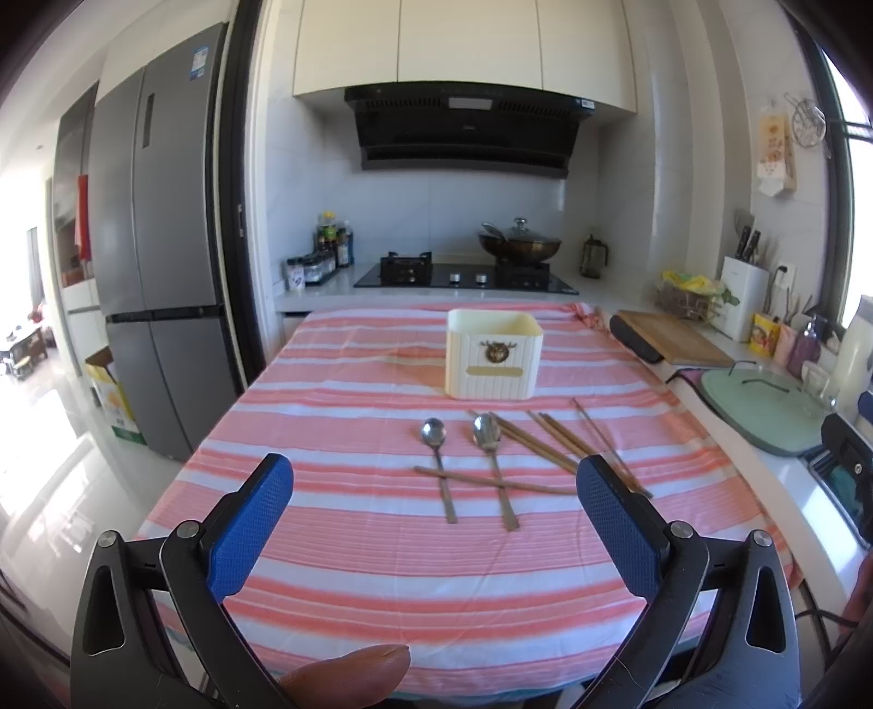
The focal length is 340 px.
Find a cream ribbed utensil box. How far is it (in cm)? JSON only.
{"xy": [492, 348], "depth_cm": 53.6}
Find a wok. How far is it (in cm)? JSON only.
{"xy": [522, 247], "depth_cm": 106.8}
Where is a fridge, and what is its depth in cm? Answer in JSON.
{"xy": [156, 254], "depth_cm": 85.6}
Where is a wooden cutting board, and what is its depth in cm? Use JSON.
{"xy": [671, 336], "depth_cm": 68.0}
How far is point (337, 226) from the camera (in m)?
1.339
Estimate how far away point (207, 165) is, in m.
0.731
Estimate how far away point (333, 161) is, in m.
1.288
